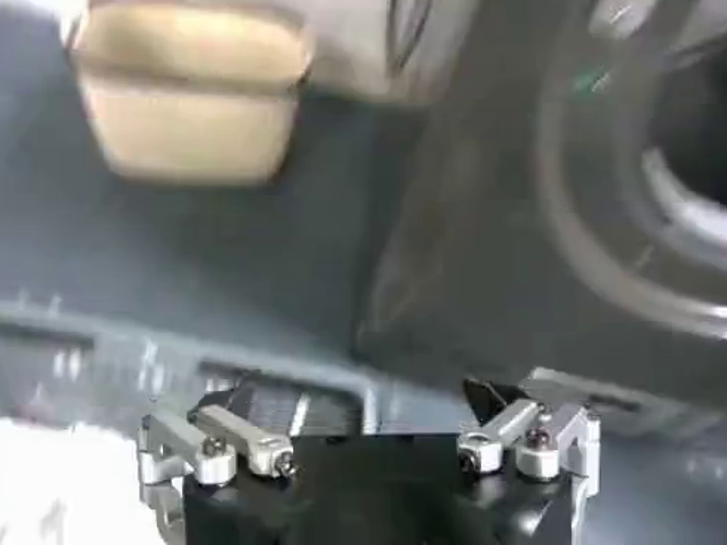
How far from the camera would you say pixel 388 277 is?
0.628m

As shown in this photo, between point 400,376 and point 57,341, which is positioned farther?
point 400,376

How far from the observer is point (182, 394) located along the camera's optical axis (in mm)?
471

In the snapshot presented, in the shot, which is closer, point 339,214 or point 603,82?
point 603,82

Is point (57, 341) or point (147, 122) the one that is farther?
point (147, 122)

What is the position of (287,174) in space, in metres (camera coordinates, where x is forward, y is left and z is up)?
(1.057, 0.165, 0.213)

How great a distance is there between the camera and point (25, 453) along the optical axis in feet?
1.648

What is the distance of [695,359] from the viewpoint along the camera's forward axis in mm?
586

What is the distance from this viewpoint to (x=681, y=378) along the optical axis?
61.5 centimetres

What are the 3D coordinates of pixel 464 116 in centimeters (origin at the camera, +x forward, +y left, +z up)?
(43.4, -8.8, 13.7)

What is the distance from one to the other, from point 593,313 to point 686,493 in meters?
0.400

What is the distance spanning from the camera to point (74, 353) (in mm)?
442

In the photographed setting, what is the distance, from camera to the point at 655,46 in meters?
0.342

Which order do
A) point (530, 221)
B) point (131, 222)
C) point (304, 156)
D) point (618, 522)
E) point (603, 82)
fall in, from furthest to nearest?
point (304, 156) > point (131, 222) > point (618, 522) > point (530, 221) > point (603, 82)

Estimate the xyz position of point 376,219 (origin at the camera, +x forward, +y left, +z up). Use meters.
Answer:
(1.013, -0.026, 0.108)

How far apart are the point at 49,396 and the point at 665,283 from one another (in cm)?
64.5

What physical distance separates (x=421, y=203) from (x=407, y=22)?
0.811 metres

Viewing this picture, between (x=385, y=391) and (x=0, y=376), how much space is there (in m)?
0.478

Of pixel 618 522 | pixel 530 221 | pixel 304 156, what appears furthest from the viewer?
pixel 304 156

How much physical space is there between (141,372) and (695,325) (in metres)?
0.581

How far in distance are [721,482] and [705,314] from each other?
398mm

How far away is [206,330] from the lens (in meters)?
0.741

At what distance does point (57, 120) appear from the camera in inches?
39.53
